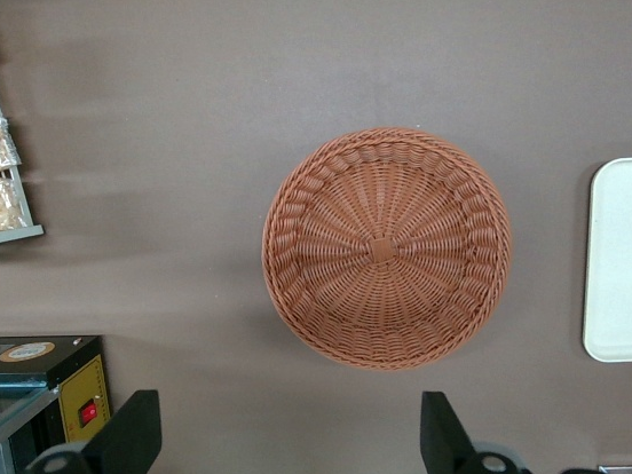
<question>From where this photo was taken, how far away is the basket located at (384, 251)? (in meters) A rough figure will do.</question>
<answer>0.56</answer>
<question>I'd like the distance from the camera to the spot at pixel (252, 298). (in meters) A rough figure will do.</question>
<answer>0.60</answer>
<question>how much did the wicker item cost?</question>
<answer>can't tell from the photo</answer>
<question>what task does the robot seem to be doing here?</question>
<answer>Not clear from one frame; the gripper is open and empty over a table with a few items on it.</answer>
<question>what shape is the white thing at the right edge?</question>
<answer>looks like a rounded rectangle, partly cut off</answer>
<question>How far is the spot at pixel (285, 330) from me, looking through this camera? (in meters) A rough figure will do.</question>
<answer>0.60</answer>
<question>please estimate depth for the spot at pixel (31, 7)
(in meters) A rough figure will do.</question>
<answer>0.56</answer>
